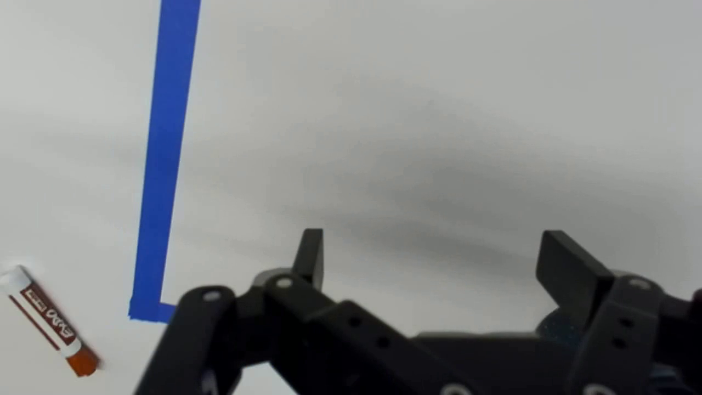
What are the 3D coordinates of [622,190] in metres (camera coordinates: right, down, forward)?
(0.202, -0.006, 0.303)

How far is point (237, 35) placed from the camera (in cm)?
25.5

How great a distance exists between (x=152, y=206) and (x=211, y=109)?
0.094m

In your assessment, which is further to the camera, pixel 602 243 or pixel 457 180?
pixel 602 243

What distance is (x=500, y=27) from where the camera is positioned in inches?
9.97

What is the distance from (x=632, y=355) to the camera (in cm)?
8.1

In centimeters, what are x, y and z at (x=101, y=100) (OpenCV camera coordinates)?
(-17.2, -6.7, 27.3)

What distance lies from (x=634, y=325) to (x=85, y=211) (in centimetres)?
34.9

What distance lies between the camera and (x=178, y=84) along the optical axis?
0.269 metres

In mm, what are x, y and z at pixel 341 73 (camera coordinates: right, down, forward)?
(-8, -83, 265)

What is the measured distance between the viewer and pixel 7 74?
0.265 meters

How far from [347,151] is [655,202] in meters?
0.238

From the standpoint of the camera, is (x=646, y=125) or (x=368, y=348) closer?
(x=368, y=348)

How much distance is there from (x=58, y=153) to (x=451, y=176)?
28.5cm

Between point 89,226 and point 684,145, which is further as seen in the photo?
point 89,226

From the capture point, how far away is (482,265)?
1.093ft

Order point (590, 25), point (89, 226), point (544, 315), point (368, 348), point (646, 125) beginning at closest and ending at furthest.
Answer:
point (368, 348)
point (590, 25)
point (646, 125)
point (89, 226)
point (544, 315)

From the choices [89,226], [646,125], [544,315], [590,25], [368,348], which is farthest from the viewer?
[544,315]

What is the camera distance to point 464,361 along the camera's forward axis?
0.287 feet

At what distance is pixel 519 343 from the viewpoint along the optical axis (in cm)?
9.4

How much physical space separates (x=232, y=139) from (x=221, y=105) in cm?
2.4

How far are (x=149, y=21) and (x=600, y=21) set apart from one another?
28.2 centimetres

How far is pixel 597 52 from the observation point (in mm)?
260
